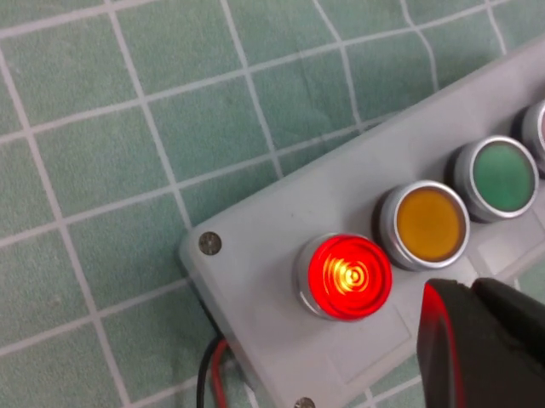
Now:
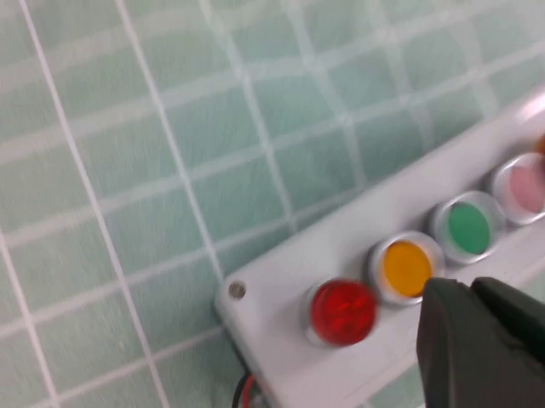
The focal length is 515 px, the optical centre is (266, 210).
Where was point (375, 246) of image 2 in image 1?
[388, 194]
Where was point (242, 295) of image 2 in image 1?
[216, 250]
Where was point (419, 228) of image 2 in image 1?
[441, 175]
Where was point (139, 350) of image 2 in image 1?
[81, 305]
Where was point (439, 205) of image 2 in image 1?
[464, 148]
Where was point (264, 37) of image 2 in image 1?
out of view
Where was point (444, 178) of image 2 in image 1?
[470, 116]
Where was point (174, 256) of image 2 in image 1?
[127, 194]
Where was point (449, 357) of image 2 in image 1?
on the gripper
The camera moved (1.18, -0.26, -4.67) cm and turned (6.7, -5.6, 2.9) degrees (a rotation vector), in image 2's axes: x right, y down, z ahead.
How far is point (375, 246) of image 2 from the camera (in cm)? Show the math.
In image 1: (388, 194)
Lens distortion: small
With the camera's turn undone = (388, 194) rotated by (-6.7, 5.6, -2.9) degrees = (444, 247)
Parallax in x = 444 - 375 = 69 px
Pixels from centre = 444 - 266 = 178 px
Depth = (focal length × move right - pixels from centre × move ahead) / parallax = (515 × 1.18 - 178 × (-4.67)) / 69 = (607.7 - (-831.26)) / 69 = 1438.96 / 69 = 20.9 cm
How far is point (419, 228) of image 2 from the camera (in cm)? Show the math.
In image 1: (441, 175)
Lens distortion: small
With the camera's turn undone = (441, 175) rotated by (-6.7, 5.6, -2.9) degrees = (498, 225)
Parallax in x = 498 - 419 = 79 px
Pixels from centre = 498 - 266 = 232 px
Depth = (focal length × move right - pixels from centre × move ahead) / parallax = (515 × 1.18 - 232 × (-4.67)) / 79 = (607.7 - (-1083.44)) / 79 = 1691.14 / 79 = 21.4 cm
